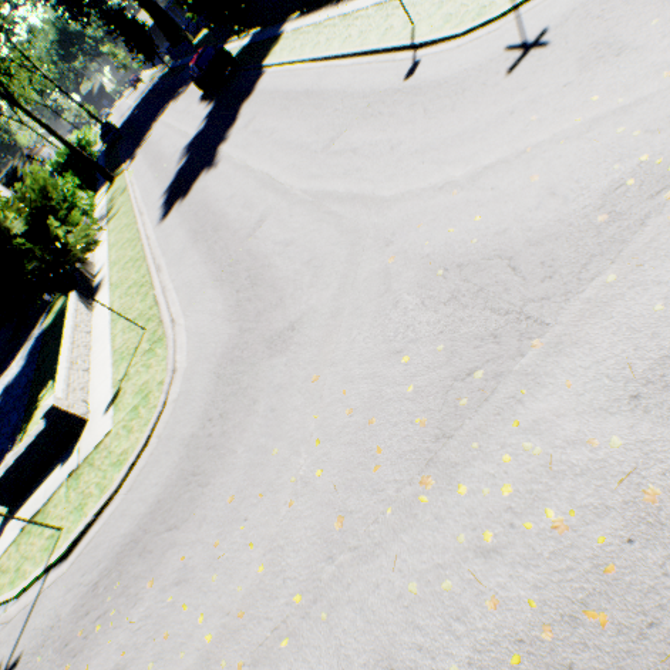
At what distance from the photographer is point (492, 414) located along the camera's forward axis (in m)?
4.35

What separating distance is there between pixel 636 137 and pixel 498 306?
2499 mm

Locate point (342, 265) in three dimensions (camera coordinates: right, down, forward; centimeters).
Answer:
(15, -116, 768)

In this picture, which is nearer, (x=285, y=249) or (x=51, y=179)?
(x=285, y=249)

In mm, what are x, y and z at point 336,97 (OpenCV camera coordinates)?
(97, -6480, 12646)

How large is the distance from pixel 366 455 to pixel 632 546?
2.71m

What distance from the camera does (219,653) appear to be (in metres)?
4.99

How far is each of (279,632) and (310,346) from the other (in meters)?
3.72

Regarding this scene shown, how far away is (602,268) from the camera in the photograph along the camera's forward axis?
441 cm

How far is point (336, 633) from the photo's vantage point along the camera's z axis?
4.21 meters

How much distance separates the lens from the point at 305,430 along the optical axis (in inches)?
238

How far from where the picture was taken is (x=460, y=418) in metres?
4.57

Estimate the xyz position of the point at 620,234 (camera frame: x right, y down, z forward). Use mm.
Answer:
(2935, -1032, 4476)

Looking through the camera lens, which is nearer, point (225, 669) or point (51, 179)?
point (225, 669)

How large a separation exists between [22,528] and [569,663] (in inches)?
446

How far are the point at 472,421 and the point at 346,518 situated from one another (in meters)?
1.72

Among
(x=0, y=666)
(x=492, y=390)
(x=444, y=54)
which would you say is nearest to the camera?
(x=492, y=390)

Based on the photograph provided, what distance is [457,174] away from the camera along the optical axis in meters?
6.91

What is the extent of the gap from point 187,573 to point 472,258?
5.54 metres

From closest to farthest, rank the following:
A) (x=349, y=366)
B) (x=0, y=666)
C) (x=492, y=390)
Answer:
1. (x=492, y=390)
2. (x=349, y=366)
3. (x=0, y=666)

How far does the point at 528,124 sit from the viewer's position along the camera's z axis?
21.1ft

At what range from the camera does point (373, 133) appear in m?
9.77

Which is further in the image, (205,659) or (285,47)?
(285,47)
